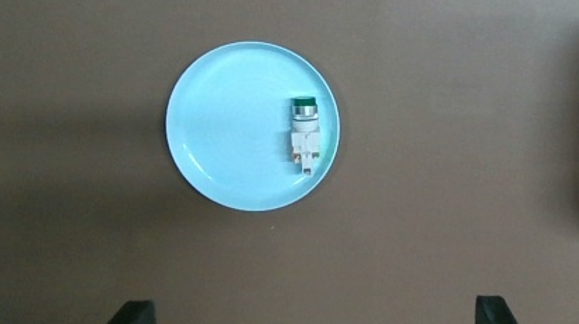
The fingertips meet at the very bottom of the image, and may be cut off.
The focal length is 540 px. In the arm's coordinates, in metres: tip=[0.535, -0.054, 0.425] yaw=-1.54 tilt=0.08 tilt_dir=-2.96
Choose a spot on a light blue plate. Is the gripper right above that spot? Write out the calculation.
Light blue plate: pixel (228, 122)
Going straight down, the gripper lands at: (338, 96)
Error right in the image ≈ -0.120 m
Error up in the image ≈ -0.025 m
Image right, in the arm's axes = (cos(yaw), sin(yaw)) = (cos(-1.54), sin(-1.54)) = (0.031, -1.000)
Image up, in the arm's axes = (-sin(yaw), cos(yaw)) = (1.000, 0.031)
Move = error right × image right + error up × image up = -0.120 × (0.031, -1.000) + (-0.025) × (1.000, 0.031) = (-0.029, 0.119) m
Goal = tip + move = (0.535, -0.054) + (-0.029, 0.119) = (0.506, 0.065) m
Distance to move = √((-0.029)² + 0.119²) = 0.122 m
Lined up (within 0.02 m)? 0.122 ≥ 0.02, so no
